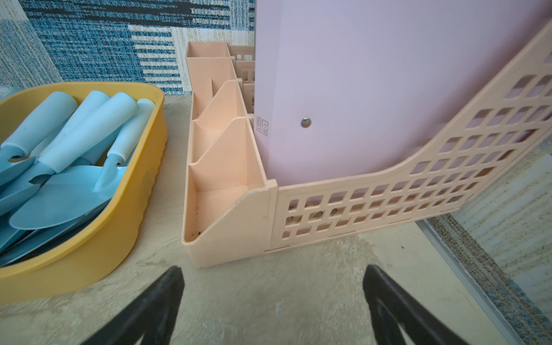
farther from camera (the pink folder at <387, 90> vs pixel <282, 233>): Pixel <282, 233>
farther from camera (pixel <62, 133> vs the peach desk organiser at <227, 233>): Pixel <62, 133>
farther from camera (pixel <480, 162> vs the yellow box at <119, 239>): Pixel <480, 162>
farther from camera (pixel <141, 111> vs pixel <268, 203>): Pixel <141, 111>
